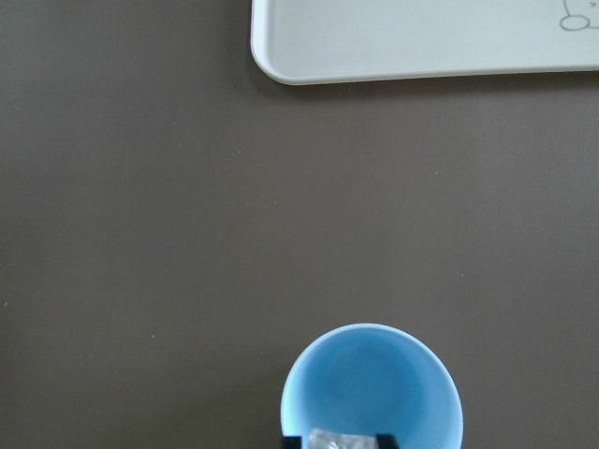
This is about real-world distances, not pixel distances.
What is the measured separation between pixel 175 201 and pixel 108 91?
10.9 cm

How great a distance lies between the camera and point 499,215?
0.279 metres

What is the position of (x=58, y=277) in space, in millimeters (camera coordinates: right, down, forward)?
(-171, 38, 305)

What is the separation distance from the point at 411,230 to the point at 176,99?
19.7 centimetres

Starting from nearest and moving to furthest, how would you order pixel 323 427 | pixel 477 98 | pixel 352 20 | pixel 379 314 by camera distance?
pixel 323 427
pixel 379 314
pixel 477 98
pixel 352 20

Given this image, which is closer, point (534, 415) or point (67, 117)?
point (534, 415)

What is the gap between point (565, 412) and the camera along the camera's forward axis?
250 mm

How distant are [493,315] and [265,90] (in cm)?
21.9

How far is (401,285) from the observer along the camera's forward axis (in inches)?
10.89

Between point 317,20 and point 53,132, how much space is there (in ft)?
0.718

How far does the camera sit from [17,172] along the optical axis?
0.328 metres

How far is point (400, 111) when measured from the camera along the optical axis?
30.3 cm

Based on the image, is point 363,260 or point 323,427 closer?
point 323,427

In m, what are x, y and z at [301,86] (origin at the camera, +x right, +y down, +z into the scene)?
(0.001, -0.100, 0.316)

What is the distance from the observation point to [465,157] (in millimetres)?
290

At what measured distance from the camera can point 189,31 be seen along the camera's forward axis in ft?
1.108

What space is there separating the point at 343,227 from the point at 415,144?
0.076 meters

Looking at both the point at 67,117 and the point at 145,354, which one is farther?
the point at 67,117

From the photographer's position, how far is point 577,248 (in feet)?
0.883

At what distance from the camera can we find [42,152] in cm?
32.9

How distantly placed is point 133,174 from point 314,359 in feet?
0.631

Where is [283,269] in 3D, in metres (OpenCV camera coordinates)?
(-0.012, 0.031, 0.288)

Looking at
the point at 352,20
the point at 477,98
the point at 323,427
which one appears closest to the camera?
the point at 323,427
